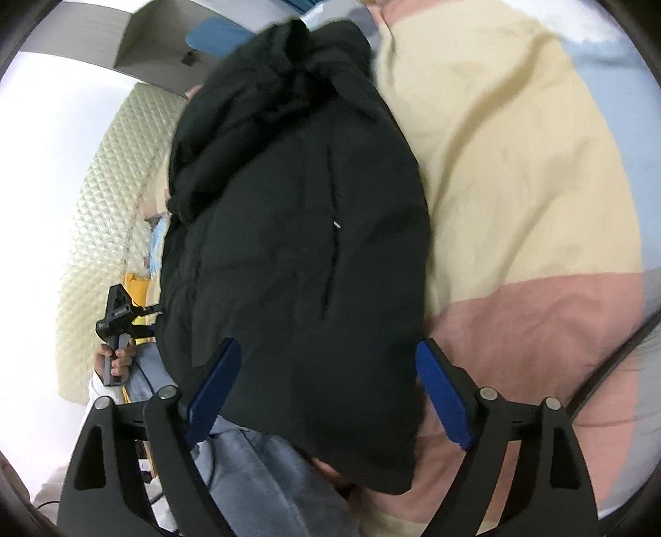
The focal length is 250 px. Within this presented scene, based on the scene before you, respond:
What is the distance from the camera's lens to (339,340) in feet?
0.446

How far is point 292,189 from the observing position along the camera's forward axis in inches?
8.63

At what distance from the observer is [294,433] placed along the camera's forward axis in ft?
0.420

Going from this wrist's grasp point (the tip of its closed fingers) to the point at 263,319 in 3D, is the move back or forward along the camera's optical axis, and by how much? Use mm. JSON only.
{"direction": "forward", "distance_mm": 55}

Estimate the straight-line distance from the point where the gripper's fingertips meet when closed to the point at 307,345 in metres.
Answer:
0.025

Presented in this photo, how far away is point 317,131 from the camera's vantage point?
8.71 inches

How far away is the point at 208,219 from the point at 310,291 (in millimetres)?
259

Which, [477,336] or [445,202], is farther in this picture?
[445,202]

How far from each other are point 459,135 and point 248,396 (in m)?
0.243

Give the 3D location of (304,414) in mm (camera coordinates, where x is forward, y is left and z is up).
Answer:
(129, 13, -81)

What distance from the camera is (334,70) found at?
17.7 centimetres

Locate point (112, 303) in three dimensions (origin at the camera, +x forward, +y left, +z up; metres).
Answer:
(0.396, 0.453, -0.064)

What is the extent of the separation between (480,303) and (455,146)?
109mm

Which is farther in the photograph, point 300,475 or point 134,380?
point 134,380

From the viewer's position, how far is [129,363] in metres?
0.394

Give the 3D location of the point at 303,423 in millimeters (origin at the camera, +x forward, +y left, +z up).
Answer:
(127, 13, -86)

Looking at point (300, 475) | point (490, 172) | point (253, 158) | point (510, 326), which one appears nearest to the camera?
point (510, 326)

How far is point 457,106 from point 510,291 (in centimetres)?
14.8

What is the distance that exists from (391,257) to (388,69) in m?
0.228

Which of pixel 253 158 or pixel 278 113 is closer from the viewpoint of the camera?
pixel 278 113

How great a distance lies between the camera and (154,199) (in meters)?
0.912

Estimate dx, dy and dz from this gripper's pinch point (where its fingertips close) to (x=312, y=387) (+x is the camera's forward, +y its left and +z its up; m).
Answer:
(0.004, 0.010, -0.028)

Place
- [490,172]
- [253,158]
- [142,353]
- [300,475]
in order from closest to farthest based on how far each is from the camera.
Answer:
[490,172]
[300,475]
[253,158]
[142,353]

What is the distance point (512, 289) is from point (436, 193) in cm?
8.0

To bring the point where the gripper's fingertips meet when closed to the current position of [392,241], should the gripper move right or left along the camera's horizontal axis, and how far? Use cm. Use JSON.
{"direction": "right", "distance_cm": 3.5}

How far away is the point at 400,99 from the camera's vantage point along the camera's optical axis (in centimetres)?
19.0

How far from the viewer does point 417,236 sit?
0.460 feet
